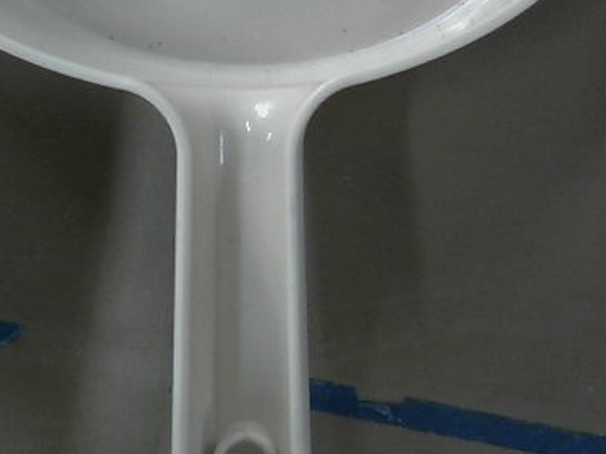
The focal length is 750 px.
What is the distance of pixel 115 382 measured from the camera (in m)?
0.248

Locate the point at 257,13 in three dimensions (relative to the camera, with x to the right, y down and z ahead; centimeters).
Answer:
(-1.4, -6.8, 23.8)

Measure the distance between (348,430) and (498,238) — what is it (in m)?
0.080

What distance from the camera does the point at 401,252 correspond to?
24.4 cm

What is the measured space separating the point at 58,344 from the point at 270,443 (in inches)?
4.22

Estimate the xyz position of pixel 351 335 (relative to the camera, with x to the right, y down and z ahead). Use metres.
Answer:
(0.016, 0.035, 0.245)

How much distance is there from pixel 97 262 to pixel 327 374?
3.27 inches

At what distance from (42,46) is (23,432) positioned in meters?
0.131

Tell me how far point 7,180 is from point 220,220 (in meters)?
0.105

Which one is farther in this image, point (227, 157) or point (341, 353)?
point (341, 353)

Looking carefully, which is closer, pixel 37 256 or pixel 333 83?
pixel 333 83

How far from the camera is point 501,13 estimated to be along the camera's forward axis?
18.3 centimetres

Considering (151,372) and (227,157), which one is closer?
(227,157)

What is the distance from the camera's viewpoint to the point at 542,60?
0.239 m

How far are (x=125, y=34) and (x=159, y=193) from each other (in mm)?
52

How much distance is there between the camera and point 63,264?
0.246 meters

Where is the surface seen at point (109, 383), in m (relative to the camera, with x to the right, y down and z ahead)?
(-0.063, 0.051, 0.248)

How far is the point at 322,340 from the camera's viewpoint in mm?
246

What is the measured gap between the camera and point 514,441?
9.69 inches

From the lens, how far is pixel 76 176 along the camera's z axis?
24.5cm

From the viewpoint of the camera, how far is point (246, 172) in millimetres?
177
